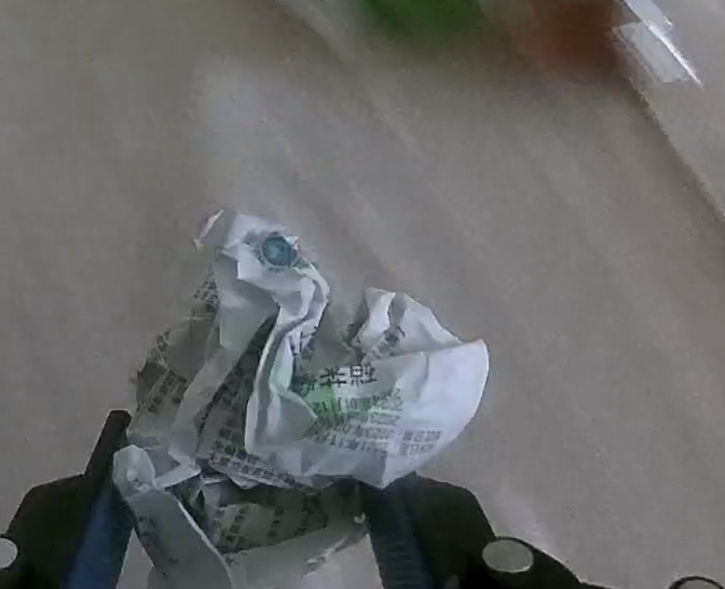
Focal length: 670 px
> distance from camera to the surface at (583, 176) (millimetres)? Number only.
200
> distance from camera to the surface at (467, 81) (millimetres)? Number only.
212
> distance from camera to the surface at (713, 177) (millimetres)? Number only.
195
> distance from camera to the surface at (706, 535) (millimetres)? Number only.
164
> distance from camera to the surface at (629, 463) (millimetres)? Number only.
172
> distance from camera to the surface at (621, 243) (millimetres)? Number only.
192
